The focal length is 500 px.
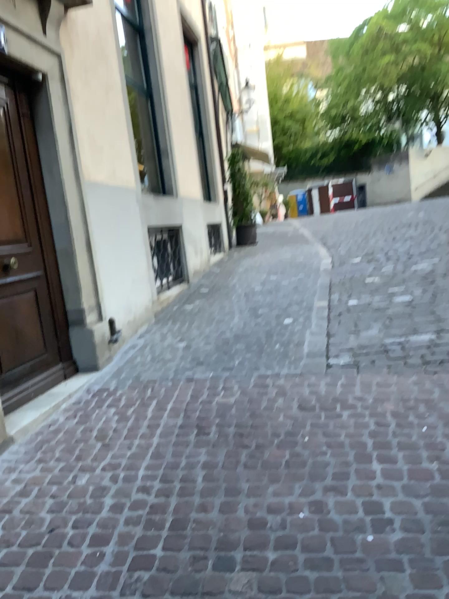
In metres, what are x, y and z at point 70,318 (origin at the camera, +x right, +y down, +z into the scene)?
(-1.22, 0.20, 3.99)

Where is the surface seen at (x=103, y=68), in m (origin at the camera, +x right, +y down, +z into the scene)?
(-1.09, -2.03, 4.51)

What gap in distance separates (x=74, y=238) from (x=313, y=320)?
220 centimetres

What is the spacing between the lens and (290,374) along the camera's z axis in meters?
3.43

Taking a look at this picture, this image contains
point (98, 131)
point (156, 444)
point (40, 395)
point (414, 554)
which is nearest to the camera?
point (414, 554)

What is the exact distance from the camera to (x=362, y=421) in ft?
8.58

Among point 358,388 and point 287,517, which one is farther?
point 358,388

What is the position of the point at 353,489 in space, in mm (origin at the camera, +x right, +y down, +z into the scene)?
(538, 813, 2072)

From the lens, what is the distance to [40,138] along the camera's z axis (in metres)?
3.76

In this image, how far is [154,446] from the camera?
8.75 ft

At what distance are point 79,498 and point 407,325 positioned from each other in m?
2.86

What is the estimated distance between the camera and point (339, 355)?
3.62 metres

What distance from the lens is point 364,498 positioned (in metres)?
2.00

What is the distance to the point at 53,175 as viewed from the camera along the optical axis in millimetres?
3877

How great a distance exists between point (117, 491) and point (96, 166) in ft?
9.81

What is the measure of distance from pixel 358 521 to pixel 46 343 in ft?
8.68

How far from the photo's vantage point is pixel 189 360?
13.1 ft

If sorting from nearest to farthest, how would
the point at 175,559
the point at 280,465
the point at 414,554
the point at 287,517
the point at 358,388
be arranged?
1. the point at 414,554
2. the point at 175,559
3. the point at 287,517
4. the point at 280,465
5. the point at 358,388

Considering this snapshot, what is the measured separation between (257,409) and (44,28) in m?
3.19

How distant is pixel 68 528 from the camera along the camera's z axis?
206 cm

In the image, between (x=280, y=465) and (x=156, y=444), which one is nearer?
(x=280, y=465)

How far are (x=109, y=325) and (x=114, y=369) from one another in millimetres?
506
